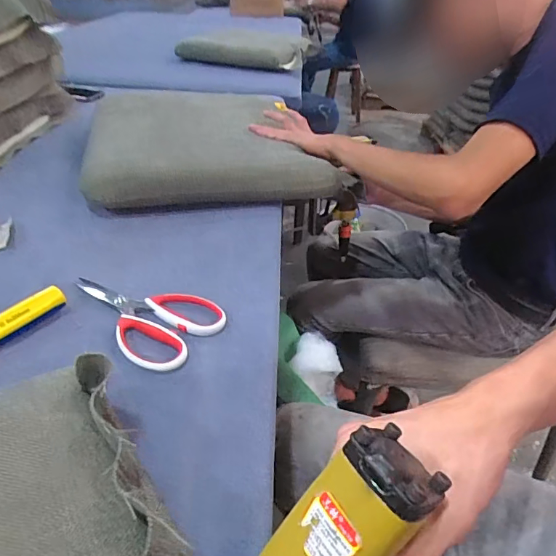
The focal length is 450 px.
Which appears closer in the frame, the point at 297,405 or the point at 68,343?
the point at 68,343

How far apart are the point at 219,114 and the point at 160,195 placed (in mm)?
297

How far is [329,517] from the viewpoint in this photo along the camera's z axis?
0.201 metres

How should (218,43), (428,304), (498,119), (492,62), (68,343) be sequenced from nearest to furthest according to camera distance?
(68,343)
(498,119)
(428,304)
(492,62)
(218,43)

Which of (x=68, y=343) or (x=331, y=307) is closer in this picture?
(x=68, y=343)

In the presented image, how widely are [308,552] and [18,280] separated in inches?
19.13

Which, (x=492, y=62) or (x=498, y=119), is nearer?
(x=498, y=119)

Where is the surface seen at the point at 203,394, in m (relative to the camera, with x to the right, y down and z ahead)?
(-0.069, 0.108, 0.419)

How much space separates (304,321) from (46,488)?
27.95 inches

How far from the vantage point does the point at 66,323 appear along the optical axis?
48.4 centimetres

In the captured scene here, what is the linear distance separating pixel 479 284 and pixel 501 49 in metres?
0.955

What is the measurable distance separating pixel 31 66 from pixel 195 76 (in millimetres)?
821

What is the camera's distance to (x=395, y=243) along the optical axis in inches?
41.92

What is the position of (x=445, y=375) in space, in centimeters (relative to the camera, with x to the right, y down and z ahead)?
(32.9, 19.2, 88.9)

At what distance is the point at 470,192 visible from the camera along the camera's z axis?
0.585 m

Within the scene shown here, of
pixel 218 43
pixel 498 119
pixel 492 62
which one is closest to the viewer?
pixel 498 119

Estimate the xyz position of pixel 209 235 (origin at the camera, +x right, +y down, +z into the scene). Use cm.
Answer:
(-9.7, -6.1, 64.2)

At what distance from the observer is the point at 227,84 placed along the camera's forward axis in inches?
58.55

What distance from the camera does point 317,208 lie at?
0.926 m

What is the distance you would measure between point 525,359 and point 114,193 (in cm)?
55.9

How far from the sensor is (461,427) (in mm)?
258

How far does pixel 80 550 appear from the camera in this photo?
0.832 feet

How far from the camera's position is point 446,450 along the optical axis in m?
0.246
